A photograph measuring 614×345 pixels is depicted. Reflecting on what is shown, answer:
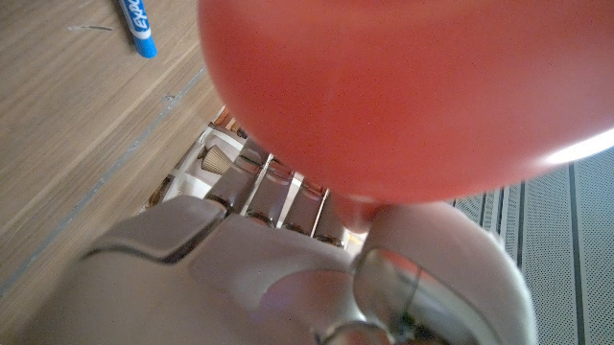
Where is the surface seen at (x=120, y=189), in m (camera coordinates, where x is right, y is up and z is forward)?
(-0.338, -0.015, 0.378)

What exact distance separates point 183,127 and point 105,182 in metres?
0.192

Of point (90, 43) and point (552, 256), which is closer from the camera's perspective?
point (90, 43)

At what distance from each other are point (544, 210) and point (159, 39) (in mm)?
1779

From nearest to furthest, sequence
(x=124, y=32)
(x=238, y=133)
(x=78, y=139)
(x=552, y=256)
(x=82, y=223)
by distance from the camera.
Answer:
(x=124, y=32) < (x=78, y=139) < (x=82, y=223) < (x=238, y=133) < (x=552, y=256)

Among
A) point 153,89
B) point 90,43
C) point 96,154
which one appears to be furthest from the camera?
point 153,89

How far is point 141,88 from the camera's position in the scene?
10.79 inches

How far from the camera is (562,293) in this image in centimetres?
101.7

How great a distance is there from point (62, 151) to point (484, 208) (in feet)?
6.039

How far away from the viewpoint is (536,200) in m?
1.230

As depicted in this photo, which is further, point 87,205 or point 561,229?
point 561,229

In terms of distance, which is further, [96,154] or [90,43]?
[96,154]

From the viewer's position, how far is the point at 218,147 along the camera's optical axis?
25.30 inches

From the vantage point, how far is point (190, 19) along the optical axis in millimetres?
284

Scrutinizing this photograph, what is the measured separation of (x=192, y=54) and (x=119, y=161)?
0.622ft

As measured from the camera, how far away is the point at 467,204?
4.850ft

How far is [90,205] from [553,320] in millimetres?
1720

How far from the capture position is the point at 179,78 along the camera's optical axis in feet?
1.128

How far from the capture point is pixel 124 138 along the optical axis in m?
0.302

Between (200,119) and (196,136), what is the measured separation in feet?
0.219

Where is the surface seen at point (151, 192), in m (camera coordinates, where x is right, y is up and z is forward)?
(-0.398, -0.028, 0.531)

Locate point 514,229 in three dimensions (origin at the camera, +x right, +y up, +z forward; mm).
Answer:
(1183, -266, 1240)

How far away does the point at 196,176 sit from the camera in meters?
0.601
